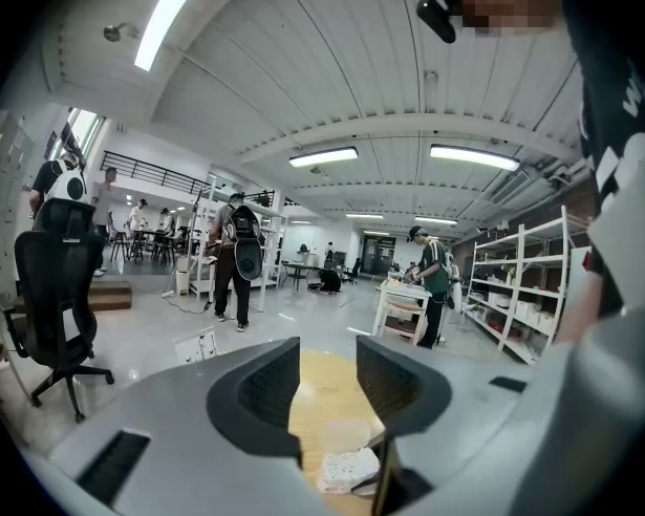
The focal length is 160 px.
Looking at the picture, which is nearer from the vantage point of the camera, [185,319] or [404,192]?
[185,319]

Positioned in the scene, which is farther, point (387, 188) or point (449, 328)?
point (387, 188)

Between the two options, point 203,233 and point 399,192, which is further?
point 399,192

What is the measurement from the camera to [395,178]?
119.12 inches

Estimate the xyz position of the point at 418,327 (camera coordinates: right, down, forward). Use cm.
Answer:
(99.5, 72.3, 140.2)

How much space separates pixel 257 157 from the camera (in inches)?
103.61

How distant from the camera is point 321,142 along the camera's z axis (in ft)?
7.560

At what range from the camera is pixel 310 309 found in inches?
110.58

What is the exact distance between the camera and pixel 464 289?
403.0 centimetres

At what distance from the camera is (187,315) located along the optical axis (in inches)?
66.43

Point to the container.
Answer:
(348, 470)

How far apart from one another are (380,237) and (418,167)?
267.3cm

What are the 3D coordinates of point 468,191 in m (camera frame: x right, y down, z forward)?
(3.140, -1.463, 2.534)

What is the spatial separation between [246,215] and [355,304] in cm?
283.8

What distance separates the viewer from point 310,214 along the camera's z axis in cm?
485.0

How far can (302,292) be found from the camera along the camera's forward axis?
3.906 m

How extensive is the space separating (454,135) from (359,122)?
1.332 m

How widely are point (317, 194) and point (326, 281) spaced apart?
2.440 metres
